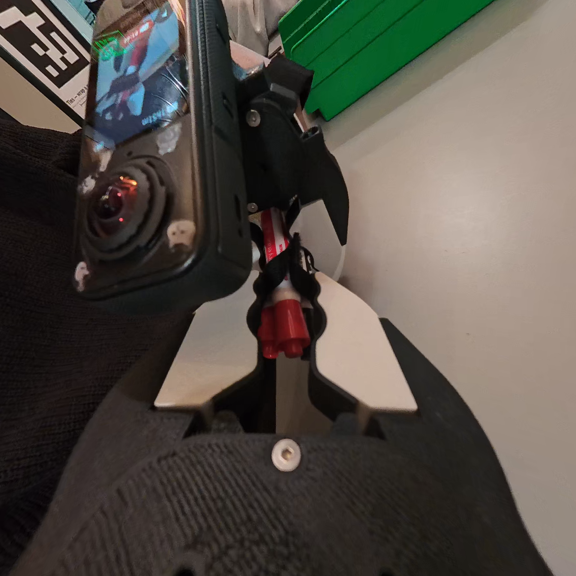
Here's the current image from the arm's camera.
Measured from the camera, the black-and-white patterned sheet at <40, 43> is 58 cm away.
Taking depth into account, the red caps at <283, 333> and the spot at pixel <148, 355> are 6 cm apart.
Comparing the red caps at <283, 333> with the pale tabletop at <467, 249>, the nearer to the camera is the red caps.
The z-distance from the camera to the spot at pixel <505, 455> is 12 cm.
The straight-line distance between the pale tabletop at <467, 249> and the spot at pixel <193, 74> is 19 cm.
The strap at <280, 271> sits 13 cm from the camera.
Comparing the spot at pixel <291, 229> with the spot at pixel <148, 355>, the object at greater depth is the spot at pixel <291, 229>.
